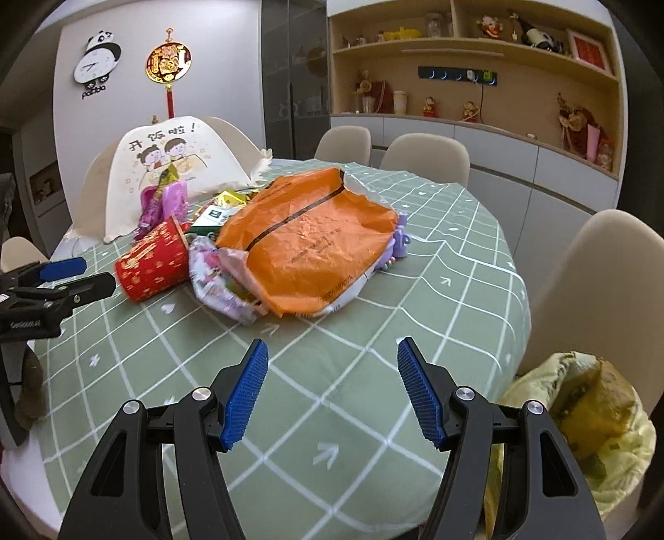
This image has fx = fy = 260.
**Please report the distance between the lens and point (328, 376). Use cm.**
Approximately 16.0 cm.

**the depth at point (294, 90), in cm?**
Approximately 154.0 cm.

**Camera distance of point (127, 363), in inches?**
Approximately 6.2 in.

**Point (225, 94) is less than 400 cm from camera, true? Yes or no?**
Yes.

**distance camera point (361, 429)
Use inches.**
Approximately 5.0 in.

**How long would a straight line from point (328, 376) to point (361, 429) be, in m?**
Approximately 0.043 m.

